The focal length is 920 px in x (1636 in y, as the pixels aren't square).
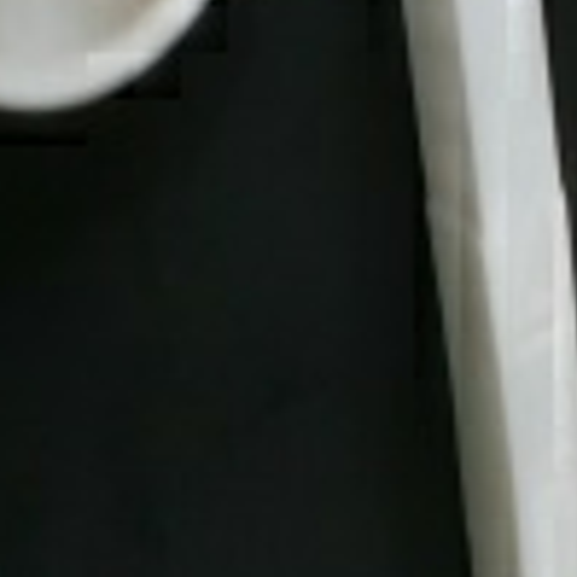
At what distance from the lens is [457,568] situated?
9.66 inches

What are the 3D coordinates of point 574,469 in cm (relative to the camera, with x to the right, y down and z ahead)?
(6.7, 2.4, 21.6)

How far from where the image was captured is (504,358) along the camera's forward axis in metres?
0.207

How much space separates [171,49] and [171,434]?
51 millimetres

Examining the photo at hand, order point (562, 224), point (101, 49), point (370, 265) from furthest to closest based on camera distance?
point (370, 265) → point (562, 224) → point (101, 49)

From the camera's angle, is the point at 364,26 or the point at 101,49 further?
the point at 364,26

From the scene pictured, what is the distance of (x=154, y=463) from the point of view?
218mm

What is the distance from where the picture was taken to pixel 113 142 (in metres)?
0.207

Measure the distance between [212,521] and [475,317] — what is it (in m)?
0.068

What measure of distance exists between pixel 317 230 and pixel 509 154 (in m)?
0.048

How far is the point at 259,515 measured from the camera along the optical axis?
227 mm

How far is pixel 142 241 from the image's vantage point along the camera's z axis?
0.211m

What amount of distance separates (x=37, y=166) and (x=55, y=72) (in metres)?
0.032

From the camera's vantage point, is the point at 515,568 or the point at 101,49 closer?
the point at 101,49

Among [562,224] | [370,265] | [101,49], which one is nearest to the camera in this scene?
[101,49]

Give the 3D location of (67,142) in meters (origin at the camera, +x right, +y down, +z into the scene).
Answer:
(-0.049, -0.018, 0.204)

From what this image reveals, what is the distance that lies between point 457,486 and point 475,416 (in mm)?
20

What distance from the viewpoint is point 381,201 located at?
227mm

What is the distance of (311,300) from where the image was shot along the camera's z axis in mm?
225

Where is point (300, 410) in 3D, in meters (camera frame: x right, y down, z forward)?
(0.003, 0.017, 0.227)

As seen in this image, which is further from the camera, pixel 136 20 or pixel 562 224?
pixel 562 224

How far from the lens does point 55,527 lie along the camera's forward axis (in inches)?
8.39

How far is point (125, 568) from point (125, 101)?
6.1cm
